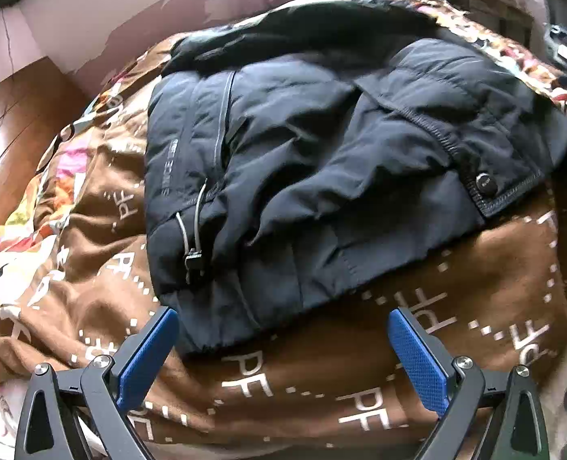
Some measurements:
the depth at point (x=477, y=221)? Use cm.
10.2 centimetres
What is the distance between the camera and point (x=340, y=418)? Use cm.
10.0 centimetres
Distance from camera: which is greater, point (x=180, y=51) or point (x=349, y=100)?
Point (x=180, y=51)
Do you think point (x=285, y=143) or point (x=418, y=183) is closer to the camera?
Point (x=418, y=183)
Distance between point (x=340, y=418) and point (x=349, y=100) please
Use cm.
22.2 centimetres
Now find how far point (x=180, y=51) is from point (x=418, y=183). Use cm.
36.6 centimetres
